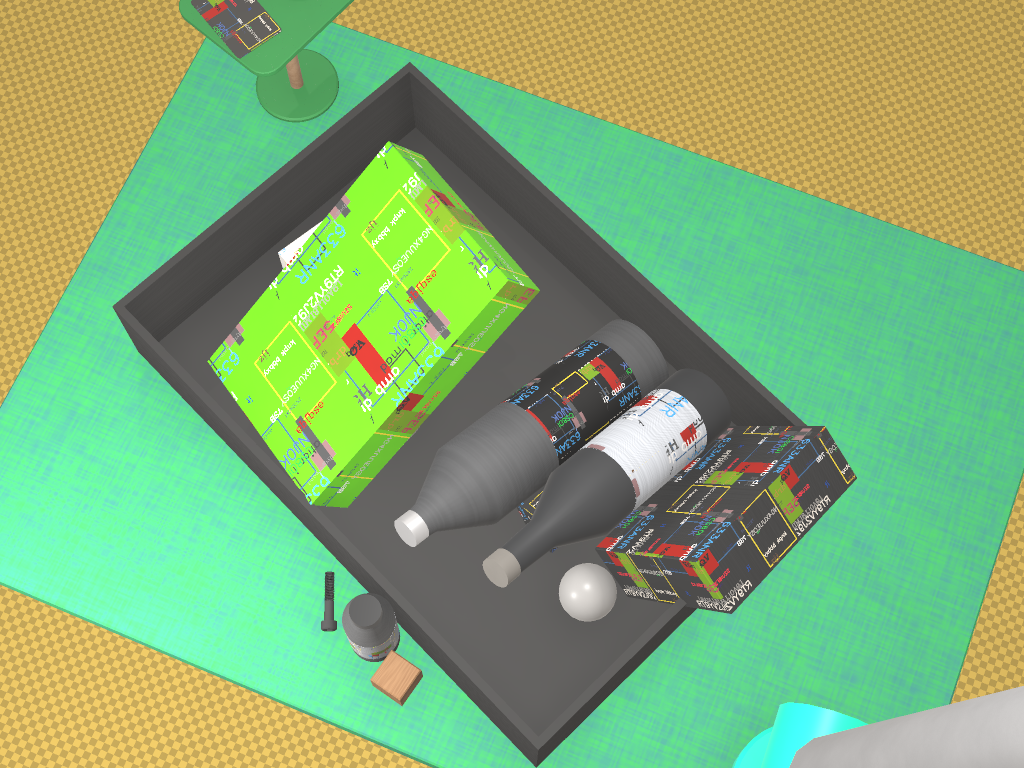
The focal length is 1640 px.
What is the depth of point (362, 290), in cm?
153.8
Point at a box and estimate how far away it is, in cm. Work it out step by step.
Location: (370, 326)
Edge pixels: (264, 440), (469, 209)
Span in the image = √((469 - 264)² + (440 - 209)²) = 309 px
Real span ≈ 29.8 cm
Depth = focal length × real span / span in the image = 1640 × 29.8 / 309 = 158.2 cm
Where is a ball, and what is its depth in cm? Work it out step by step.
Location: (587, 592)
Edge pixels: (559, 592), (616, 592)
Span in the image = 616 - 559 = 57 px
Real span ≈ 5.5 cm
Depth = focal length × real span / span in the image = 1640 × 5.5 / 57 = 158.2 cm
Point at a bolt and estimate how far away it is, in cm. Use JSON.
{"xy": [329, 604], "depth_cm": 161.8}
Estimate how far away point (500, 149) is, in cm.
167.6
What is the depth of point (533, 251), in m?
1.765
